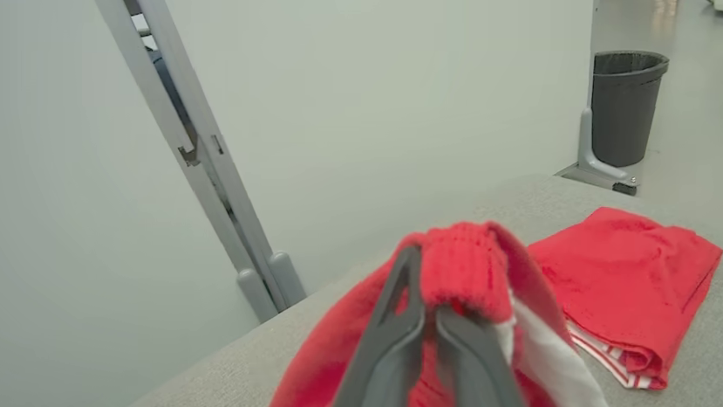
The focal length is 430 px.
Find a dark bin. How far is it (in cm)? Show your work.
Location: (616, 134)
Opposite edges: (591, 107), (654, 110)
Apparent size = sqrt((654 - 591)^2 + (110 - 107)^2) = 63 px
Real size ≈ 19.5 cm
Depth = focal length * real size / apparent size = 430 * 19.5 / 63 = 133.1 cm
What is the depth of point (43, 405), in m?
0.69
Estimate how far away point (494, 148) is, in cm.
112.7
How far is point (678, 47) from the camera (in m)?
2.17
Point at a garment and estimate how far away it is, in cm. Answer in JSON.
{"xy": [628, 267], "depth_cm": 45.4}
